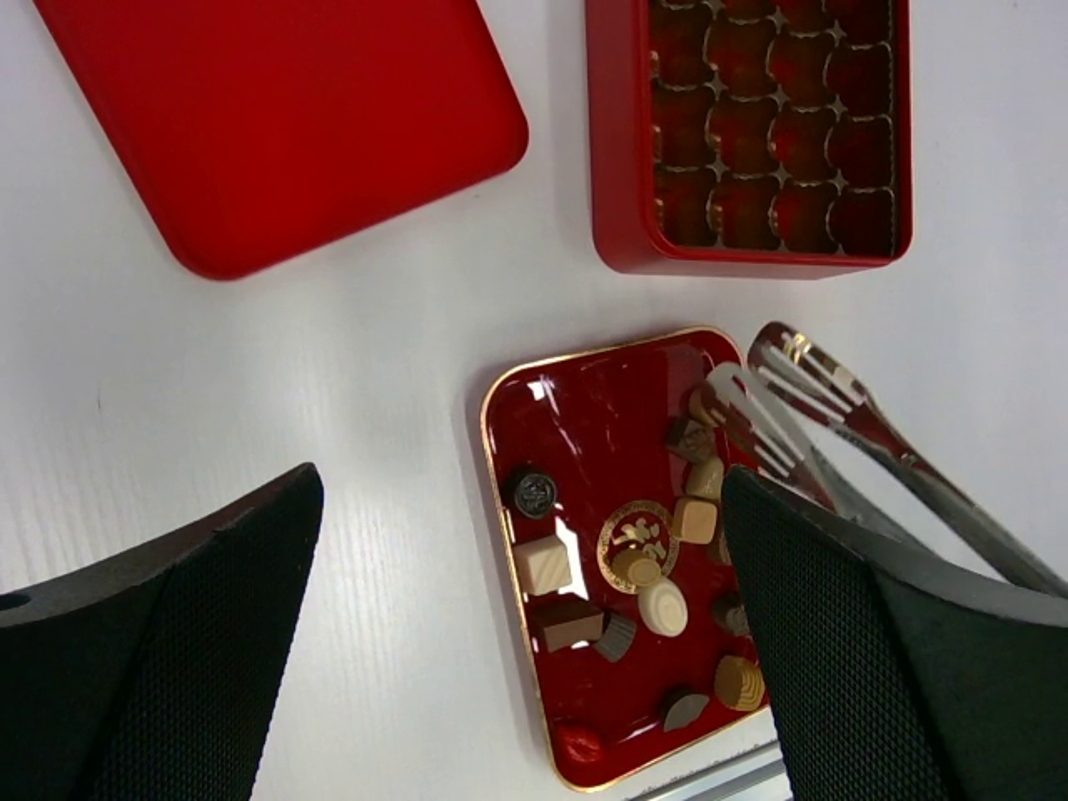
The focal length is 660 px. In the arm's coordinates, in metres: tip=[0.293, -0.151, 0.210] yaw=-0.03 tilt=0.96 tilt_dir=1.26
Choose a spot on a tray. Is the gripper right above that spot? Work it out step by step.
Tray: at (584, 416)
Spot straight below the gripper: (382, 449)
Error right in the image ≈ 0.112 m
Error up in the image ≈ 0.017 m
Image right, in the arm's axes = (cos(yaw), sin(yaw)) = (cos(-0.03), sin(-0.03)) = (1.000, -0.030)
Image up, in the arm's axes = (-sin(yaw), cos(yaw)) = (0.030, 1.000)
Move = error right × image right + error up × image up = 0.112 × (1.000, -0.030) + 0.017 × (0.030, 1.000) = (0.113, 0.014) m
Goal = tip + move = (0.293, -0.151) + (0.113, 0.014) = (0.406, -0.137) m
Length of the move = √(0.113² + 0.014²) = 0.114 m
Lined up (within 0.02 m)? 0.114 ≥ 0.02, so no
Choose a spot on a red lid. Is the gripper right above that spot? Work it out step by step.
Red lid: at (276, 125)
Spot straight below the gripper: (382, 449)
Error right in the image ≈ -0.052 m
Error up in the image ≈ 0.154 m
Image right, in the arm's axes = (cos(yaw), sin(yaw)) = (cos(-0.03), sin(-0.03)) = (1.000, -0.030)
Image up, in the arm's axes = (-sin(yaw), cos(yaw)) = (0.030, 1.000)
Move = error right × image right + error up × image up = -0.052 × (1.000, -0.030) + 0.154 × (0.030, 1.000) = (-0.047, 0.156) m
Goal = tip + move = (0.293, -0.151) + (-0.047, 0.156) = (0.246, 0.005) m
Length of the move = √((-0.047)² + 0.156²) = 0.163 m
Lined up (within 0.02 m)? 0.163 ≥ 0.02, so no
